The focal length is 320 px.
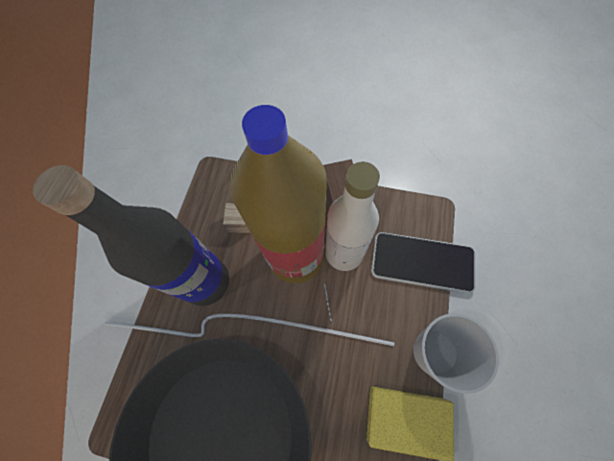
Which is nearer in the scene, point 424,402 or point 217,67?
point 424,402

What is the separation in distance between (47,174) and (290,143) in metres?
0.168

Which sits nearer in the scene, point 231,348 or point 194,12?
point 231,348

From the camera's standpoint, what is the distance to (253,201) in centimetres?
25.9

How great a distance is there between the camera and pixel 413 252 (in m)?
0.490

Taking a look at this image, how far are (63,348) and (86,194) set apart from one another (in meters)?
1.197

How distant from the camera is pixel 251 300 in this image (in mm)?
481

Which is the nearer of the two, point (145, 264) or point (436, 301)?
point (145, 264)

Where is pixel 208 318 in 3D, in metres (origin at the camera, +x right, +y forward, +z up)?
(-0.145, 0.469, -0.129)

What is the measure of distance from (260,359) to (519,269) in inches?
16.02

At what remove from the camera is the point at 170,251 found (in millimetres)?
309

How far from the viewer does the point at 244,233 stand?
1.708ft

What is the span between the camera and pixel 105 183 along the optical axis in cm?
56.8

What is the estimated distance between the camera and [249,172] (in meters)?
0.244

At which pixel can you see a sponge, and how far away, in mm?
(411, 424), 386 mm

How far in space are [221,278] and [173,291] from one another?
0.284 ft

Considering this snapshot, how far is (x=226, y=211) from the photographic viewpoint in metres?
0.497

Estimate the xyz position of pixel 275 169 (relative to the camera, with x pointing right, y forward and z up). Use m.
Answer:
(-0.023, 0.236, 0.045)

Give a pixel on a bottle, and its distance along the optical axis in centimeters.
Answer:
(353, 218), 33.6 centimeters
